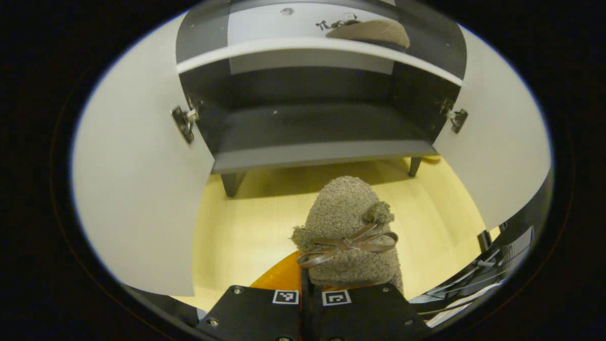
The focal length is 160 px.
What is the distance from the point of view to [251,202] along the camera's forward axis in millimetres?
267

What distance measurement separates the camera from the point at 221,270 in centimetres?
18.2

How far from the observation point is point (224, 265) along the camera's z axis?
0.619 ft

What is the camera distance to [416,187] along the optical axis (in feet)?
0.873

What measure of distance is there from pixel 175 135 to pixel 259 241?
20.1 cm

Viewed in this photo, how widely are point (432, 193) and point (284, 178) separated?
12.15 inches

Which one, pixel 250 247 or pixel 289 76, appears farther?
pixel 289 76

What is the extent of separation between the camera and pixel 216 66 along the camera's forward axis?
0.205m

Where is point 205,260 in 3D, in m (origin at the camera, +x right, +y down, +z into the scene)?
(-0.167, 0.170, 0.191)

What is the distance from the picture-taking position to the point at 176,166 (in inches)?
5.15

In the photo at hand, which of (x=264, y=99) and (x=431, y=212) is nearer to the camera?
(x=431, y=212)

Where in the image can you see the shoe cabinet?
[311, 136]

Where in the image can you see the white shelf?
(286, 44)

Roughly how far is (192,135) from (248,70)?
25.3cm

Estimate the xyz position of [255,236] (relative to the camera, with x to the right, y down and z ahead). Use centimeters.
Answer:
(-7.5, 11.7, 22.4)

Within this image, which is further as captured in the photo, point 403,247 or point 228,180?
point 228,180

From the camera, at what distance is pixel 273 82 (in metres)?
0.325

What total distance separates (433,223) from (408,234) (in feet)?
0.220

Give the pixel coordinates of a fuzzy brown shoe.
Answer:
[349, 229]

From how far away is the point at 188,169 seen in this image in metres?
0.156
